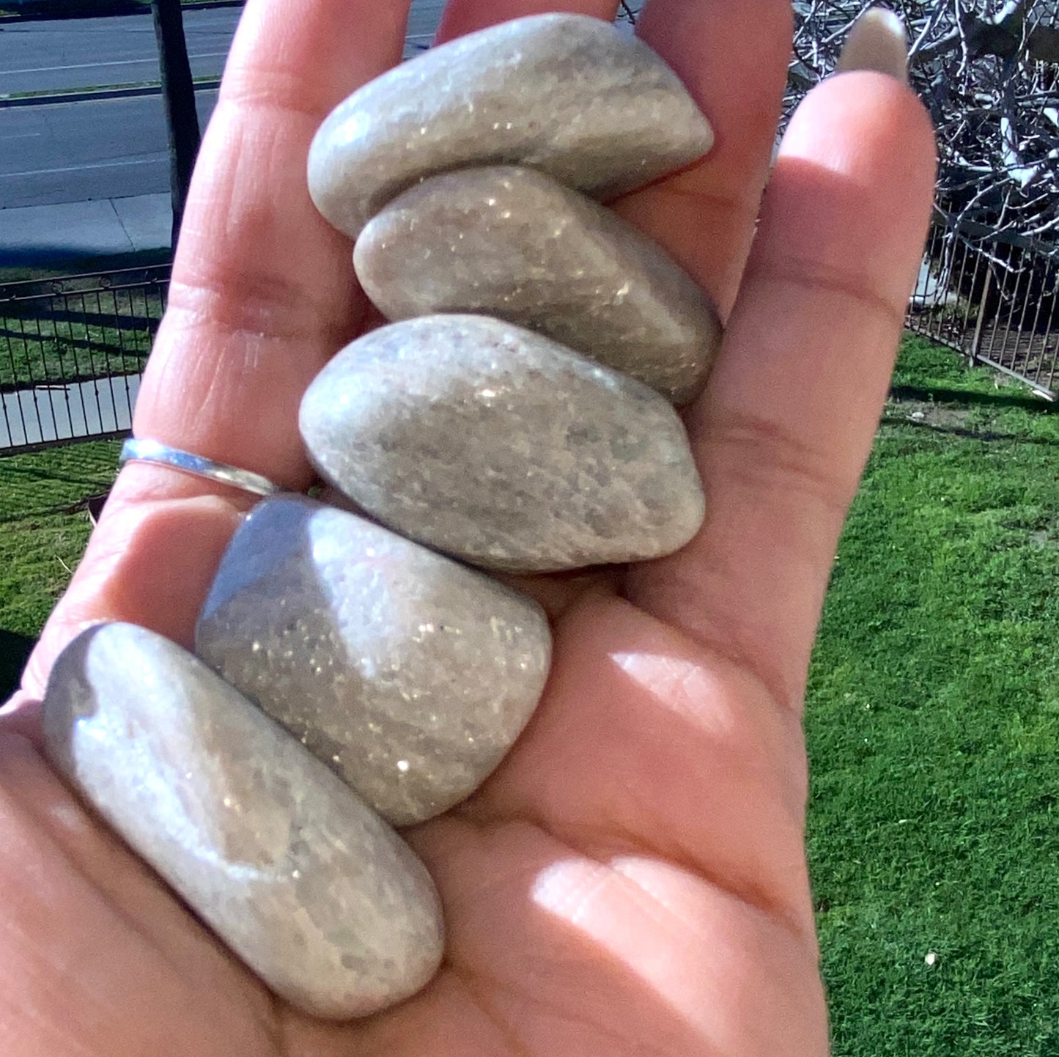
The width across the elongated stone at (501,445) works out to 23 mm.
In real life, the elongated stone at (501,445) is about 39 mm long.
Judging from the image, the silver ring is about 19 mm long.
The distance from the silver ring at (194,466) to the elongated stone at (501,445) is 42 mm.
